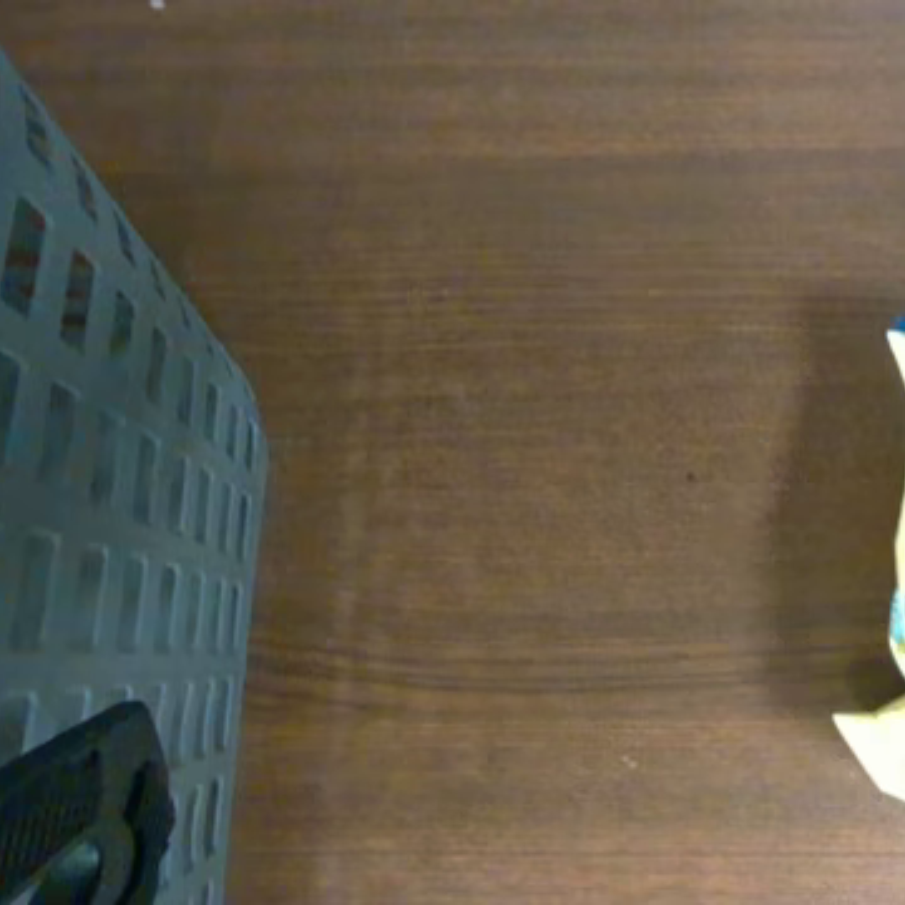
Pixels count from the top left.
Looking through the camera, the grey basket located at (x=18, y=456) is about 0.174 m away.
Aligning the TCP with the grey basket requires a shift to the left.
